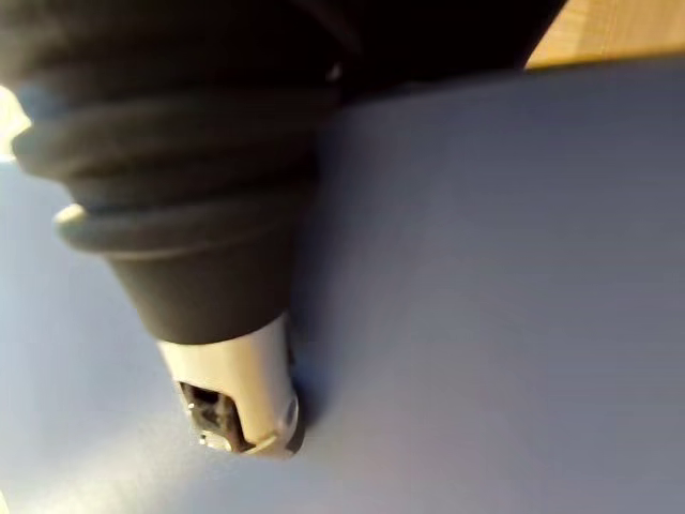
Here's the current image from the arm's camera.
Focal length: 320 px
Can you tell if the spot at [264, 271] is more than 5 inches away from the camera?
No

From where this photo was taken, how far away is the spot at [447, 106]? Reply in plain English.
The spot at [447, 106] appears at a camera distance of 2.9 inches.

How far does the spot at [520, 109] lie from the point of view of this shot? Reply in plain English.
The spot at [520, 109] has a depth from the camera of 2.8 inches.

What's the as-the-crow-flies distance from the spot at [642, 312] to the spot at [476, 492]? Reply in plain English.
The spot at [642, 312] and the spot at [476, 492] are 4.2 inches apart.

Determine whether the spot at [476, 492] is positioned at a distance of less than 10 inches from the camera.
Yes

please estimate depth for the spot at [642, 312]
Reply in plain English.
The scene depth at the spot at [642, 312] is 3.4 inches.

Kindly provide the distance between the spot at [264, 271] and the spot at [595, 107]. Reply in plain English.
The spot at [595, 107] lies at a distance from the spot at [264, 271] of about 3.7 inches.

